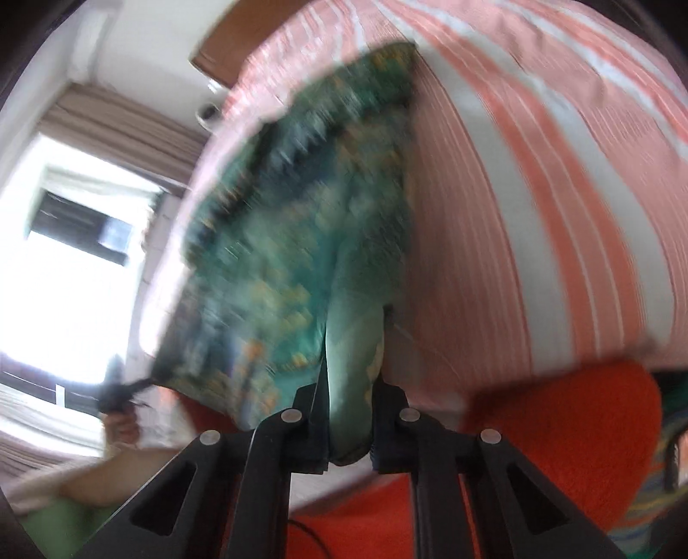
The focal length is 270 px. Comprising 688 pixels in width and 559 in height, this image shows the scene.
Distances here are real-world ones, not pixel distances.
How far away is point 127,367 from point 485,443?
2.80 m

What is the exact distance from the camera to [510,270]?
0.14 meters

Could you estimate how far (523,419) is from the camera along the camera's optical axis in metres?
0.12

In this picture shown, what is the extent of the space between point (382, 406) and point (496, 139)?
215 millimetres

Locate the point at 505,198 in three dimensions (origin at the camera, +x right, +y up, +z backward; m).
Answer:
(0.113, 0.069, -0.155)

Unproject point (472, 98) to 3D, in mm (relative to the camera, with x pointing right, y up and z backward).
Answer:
(123, 192, -184)

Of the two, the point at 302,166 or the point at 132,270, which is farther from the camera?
the point at 132,270

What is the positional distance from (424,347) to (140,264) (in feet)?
7.94

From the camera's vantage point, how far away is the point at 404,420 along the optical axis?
3.04 inches

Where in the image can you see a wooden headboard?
(227,38)

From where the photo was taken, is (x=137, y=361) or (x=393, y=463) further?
(x=137, y=361)

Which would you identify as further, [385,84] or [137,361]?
[137,361]

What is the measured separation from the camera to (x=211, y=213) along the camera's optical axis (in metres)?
0.34

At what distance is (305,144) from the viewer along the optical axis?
0.26 m

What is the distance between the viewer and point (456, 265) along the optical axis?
0.17 metres

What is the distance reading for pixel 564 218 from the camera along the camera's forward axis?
12.5cm

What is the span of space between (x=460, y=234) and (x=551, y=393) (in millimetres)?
122

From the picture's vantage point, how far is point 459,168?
18.2 cm
